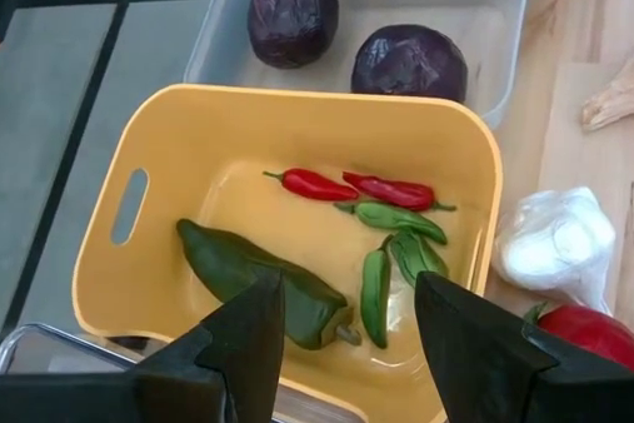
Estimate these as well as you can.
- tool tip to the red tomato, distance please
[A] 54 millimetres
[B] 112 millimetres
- [B]
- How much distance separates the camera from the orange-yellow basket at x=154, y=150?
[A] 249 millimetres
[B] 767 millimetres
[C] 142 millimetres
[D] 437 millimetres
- [A]
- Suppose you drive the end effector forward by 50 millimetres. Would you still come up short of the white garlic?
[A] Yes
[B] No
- [A]
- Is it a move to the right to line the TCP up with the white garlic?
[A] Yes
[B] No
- [A]
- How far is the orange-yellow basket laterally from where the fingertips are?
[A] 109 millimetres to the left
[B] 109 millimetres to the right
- [A]
